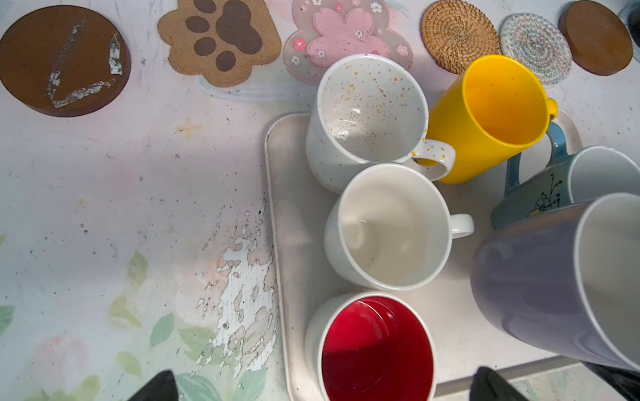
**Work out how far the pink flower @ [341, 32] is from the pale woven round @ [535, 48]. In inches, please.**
About 10.4 in

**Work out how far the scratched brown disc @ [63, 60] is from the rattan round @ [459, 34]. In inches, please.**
About 17.1 in

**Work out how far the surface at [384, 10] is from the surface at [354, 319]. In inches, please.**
About 13.4 in

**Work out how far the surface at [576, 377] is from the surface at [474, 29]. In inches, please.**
About 15.4 in

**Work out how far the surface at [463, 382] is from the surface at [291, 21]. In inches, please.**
About 15.6 in

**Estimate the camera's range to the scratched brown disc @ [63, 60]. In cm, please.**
About 28.5 cm

